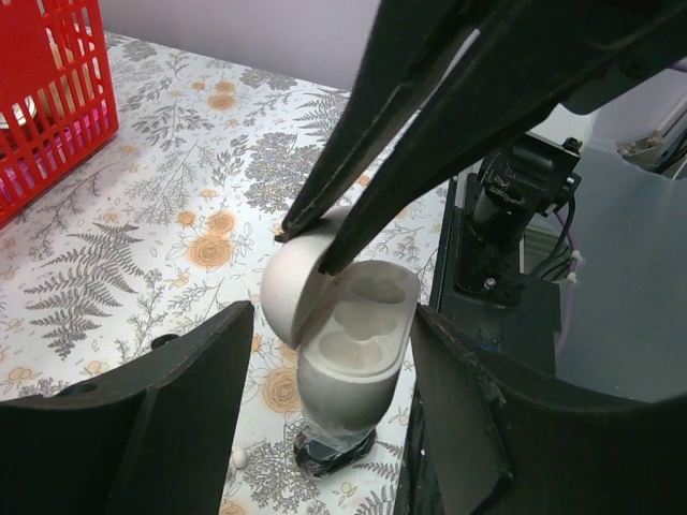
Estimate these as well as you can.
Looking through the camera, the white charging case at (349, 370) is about 3.5 in away.
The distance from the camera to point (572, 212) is 16.7 in.
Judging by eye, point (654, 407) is 1.6 in from the camera.
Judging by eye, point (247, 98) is 24.6 in from the camera.
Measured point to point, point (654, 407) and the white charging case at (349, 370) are 2.3 in apart.
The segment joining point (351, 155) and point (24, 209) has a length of 19.6 in.
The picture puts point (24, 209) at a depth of 17.8 in.
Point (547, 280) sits 18.5 in from the camera.
